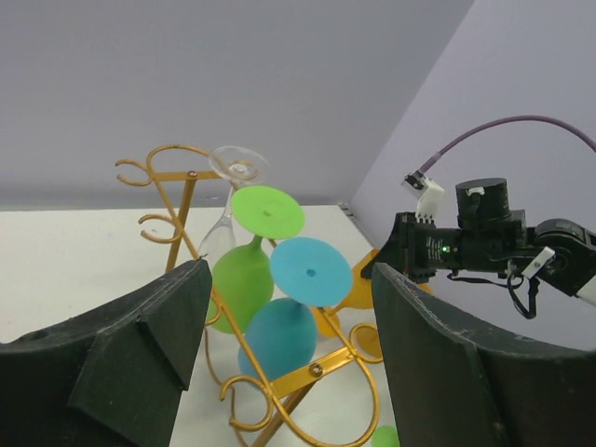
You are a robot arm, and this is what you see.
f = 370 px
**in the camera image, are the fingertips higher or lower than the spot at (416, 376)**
Higher.

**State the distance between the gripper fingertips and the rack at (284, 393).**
12.6 cm.

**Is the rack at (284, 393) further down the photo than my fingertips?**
Yes.

